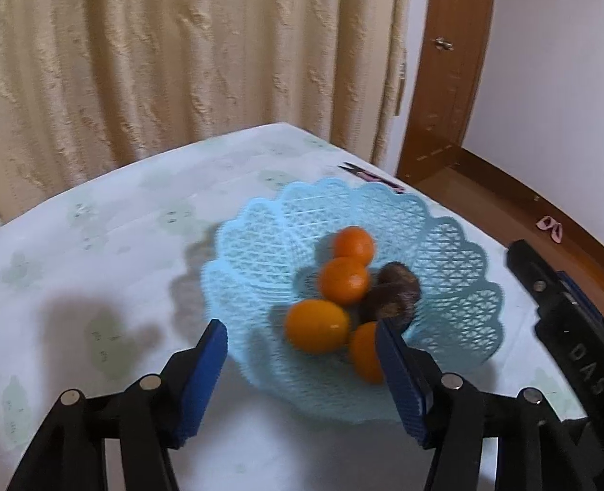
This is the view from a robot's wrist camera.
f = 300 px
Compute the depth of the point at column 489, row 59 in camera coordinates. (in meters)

approximately 1.525 m

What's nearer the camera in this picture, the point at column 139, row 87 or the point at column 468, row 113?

the point at column 139, row 87

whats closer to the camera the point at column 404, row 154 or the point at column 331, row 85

the point at column 331, row 85

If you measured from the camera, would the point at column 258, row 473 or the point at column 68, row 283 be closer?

the point at column 258, row 473

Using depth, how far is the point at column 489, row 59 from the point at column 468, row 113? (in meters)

approximately 0.489 m

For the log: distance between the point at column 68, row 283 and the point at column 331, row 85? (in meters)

approximately 0.768 m

